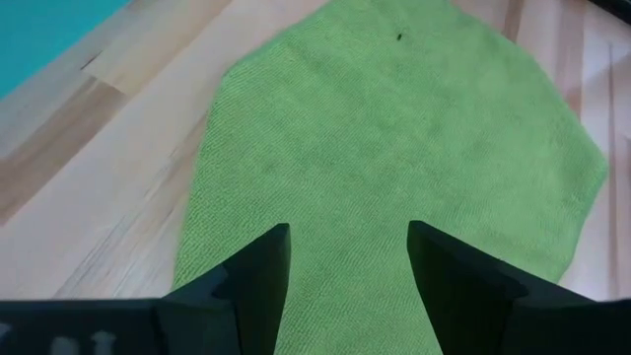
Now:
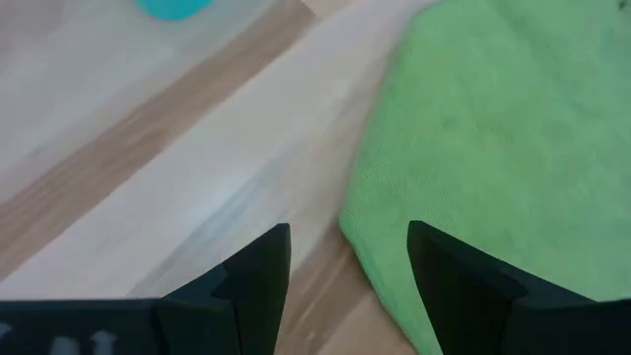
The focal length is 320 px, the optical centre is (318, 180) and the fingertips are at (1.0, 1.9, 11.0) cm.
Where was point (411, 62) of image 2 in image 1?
[227, 119]
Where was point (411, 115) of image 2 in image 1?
[234, 168]
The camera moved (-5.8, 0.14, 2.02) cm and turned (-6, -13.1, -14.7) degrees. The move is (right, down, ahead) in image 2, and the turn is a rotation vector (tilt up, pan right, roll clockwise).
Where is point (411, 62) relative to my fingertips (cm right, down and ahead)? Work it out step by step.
In image 1: (227, 119)
Lens distortion: small
With the camera's turn undone = (227, 119) rotated by (6, 13.1, 14.7) degrees = (323, 74)
Shift in x = 323 - 411 = -88 px
Pixels from centre = 323 - 318 = 5 px
Depth = (focal length * move right - pixels from centre * move ahead) / shift = (320 * (-5.8) - 5 * 2.02) / (-88) = (-1856 - 10.1) / (-88) = -1866.1 / (-88) = 21.2 cm
Right of the camera = (x - centre x) * depth / focal length = (411 - 318) * 21.2 / 320 = 6.2 cm
Down from the camera = (y - centre y) * depth / focal length = (62 - 180) * 21.2 / 320 = -7.8 cm
From the fingertips = (right, down, depth) - fingertips = (6.2, -7.8, 21.2) - (1.0, 1.9, 11.0) = (5.2, -9.7, 10.2) cm
Is that point where the fingertips would close? no
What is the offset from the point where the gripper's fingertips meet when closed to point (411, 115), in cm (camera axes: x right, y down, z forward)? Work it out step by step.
In image 1: (234, 168)
Lens distortion: small
With the camera's turn undone = (234, 168) rotated by (6, 13.1, 14.7) degrees = (318, 124)
Shift in x = 318 - 411 = -93 px
Pixels from centre = 318 - 318 = 0 px
Depth = (focal length * move right - pixels from centre * move ahead) / shift = (320 * (-5.8) - 0 * 2.02) / (-93) = (-1856 - 0) / (-93) = -1856 / (-93) = 20.0 cm
Right of the camera = (x - centre x) * depth / focal length = (411 - 318) * 20.0 / 320 = 5.8 cm
Down from the camera = (y - centre y) * depth / focal length = (115 - 180) * 20.0 / 320 = -4.1 cm
From the fingertips = (right, down, depth) - fingertips = (5.8, -4.1, 20.0) - (1.0, 1.9, 11.0) = (4.8, -6.0, 9.0) cm
Is that point where the fingertips would close? no
